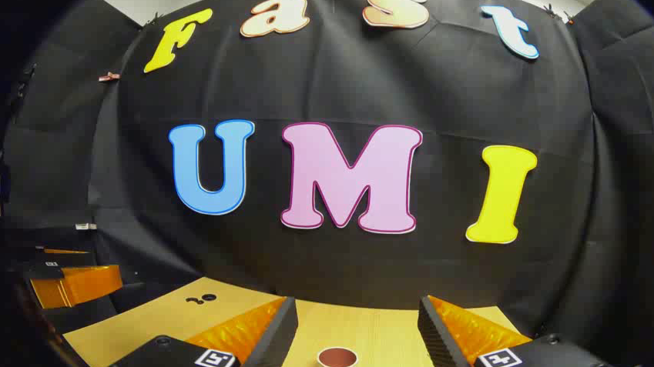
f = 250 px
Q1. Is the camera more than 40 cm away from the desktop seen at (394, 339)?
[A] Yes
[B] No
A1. [A] Yes

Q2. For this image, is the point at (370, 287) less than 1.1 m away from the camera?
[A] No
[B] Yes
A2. [B] Yes

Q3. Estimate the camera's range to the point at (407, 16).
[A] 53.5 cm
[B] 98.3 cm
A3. [A] 53.5 cm

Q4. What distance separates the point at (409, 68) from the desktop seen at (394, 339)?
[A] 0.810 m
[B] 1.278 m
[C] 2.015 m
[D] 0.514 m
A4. [A] 0.810 m

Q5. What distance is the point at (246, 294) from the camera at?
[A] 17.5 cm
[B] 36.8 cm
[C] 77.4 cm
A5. [C] 77.4 cm

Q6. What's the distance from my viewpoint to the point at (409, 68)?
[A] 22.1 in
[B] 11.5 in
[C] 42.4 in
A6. [A] 22.1 in

